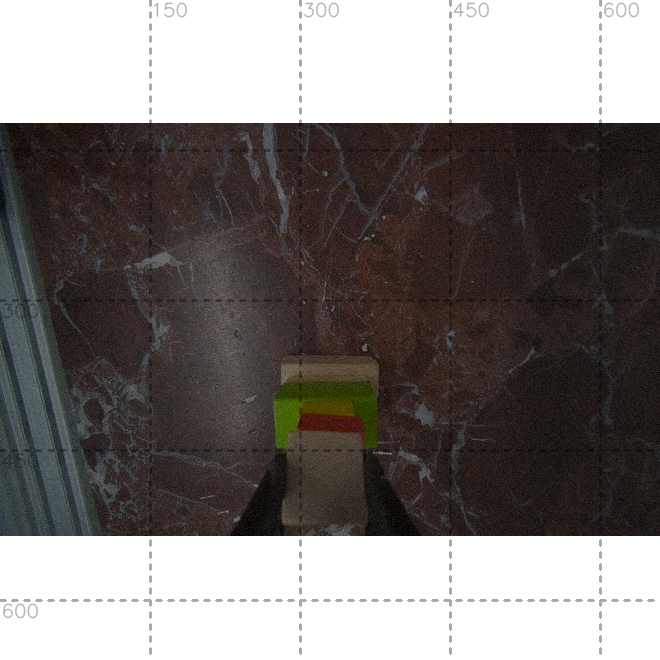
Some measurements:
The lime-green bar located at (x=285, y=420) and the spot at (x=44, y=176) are 0.291 m apart.
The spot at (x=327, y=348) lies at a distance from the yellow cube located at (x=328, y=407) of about 0.084 m.
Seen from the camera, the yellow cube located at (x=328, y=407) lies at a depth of 0.125 m.
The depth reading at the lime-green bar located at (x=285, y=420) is 0.137 m.
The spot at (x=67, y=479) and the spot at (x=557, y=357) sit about 0.475 m from each other.
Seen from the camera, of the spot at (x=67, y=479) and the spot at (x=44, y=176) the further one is the spot at (x=67, y=479).
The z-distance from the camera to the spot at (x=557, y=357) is 0.194 m.
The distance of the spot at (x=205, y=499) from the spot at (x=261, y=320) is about 0.178 m.
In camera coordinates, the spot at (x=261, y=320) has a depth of 0.206 m.
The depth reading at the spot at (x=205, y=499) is 0.230 m.
